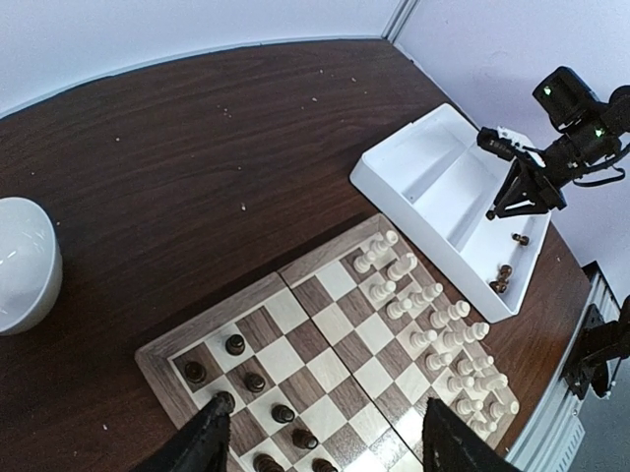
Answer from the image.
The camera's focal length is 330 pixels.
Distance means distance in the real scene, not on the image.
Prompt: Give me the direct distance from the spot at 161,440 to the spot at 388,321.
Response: 230mm

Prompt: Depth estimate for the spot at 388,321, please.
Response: 305mm

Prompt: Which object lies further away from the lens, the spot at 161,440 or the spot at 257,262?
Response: the spot at 257,262

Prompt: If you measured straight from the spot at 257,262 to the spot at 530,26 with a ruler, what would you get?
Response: 655mm

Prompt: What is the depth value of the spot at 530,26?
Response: 457mm

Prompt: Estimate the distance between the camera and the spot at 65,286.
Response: 239mm

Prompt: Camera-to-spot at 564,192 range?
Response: 558mm

